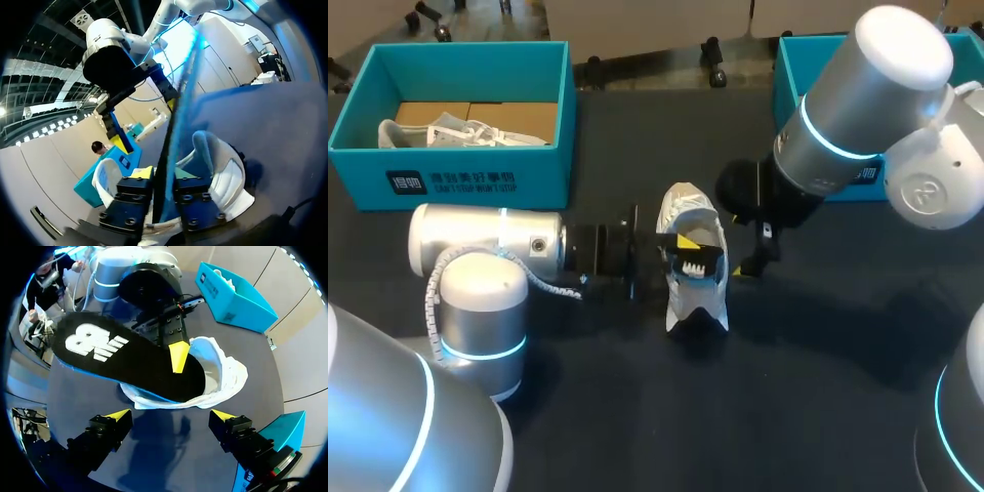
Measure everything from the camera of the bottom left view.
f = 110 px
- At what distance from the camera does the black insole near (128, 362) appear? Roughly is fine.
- 0.09 metres.
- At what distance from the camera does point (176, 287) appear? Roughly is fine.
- 0.13 metres.
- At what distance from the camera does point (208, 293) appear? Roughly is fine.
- 0.35 metres.
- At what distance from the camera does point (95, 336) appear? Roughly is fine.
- 0.07 metres.
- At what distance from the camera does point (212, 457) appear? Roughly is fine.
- 0.20 metres.
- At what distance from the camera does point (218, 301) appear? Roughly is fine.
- 0.30 metres.
